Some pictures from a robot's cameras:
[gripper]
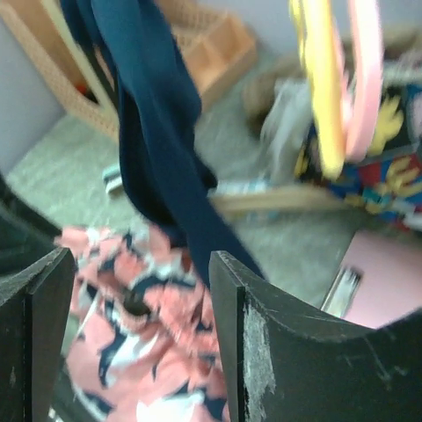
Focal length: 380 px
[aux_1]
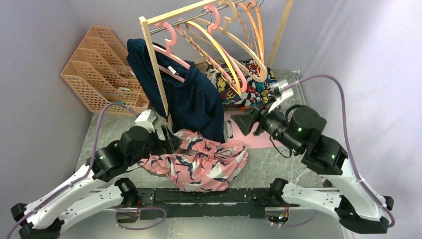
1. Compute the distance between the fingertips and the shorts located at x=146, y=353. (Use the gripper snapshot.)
About 363 millimeters
